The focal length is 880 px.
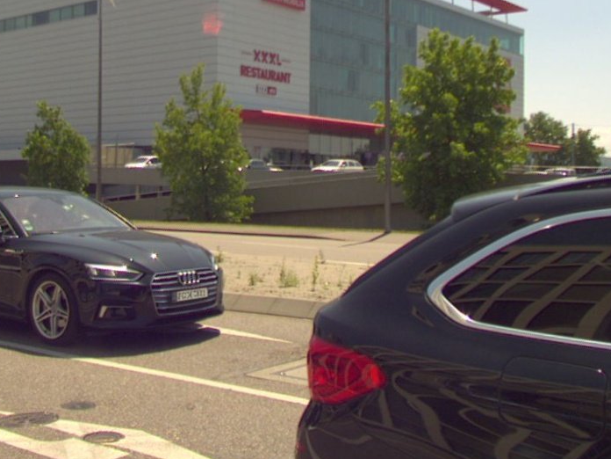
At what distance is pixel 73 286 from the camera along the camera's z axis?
7457mm

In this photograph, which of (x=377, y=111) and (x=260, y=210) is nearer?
(x=377, y=111)

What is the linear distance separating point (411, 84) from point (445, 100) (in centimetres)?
227

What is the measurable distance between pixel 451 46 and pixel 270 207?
42.9 feet

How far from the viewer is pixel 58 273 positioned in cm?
753

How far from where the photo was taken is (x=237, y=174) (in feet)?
142

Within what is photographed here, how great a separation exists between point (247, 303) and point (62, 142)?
1620 inches

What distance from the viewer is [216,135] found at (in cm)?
4152

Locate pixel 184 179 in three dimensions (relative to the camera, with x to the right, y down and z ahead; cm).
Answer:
(-603, -238, 4326)

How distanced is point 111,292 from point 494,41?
97.6 feet

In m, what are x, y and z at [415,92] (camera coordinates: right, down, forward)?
(4.08, -5.04, 33.93)

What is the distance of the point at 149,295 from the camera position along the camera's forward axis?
7.51m

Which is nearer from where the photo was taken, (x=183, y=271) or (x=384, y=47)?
(x=183, y=271)

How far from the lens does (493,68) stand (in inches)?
1358

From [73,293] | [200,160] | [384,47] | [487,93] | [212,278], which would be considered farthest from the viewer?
[200,160]

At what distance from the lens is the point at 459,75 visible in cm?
3619

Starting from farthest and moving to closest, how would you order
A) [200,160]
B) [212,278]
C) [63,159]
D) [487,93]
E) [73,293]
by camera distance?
[63,159]
[200,160]
[487,93]
[212,278]
[73,293]

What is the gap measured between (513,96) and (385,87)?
5.78m

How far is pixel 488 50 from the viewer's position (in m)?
34.6

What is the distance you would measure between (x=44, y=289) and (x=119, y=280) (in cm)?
73

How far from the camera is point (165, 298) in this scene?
7.52 m

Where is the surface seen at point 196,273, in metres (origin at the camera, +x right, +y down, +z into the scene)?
(-1.00, 0.38, 7.97)

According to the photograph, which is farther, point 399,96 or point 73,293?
point 399,96
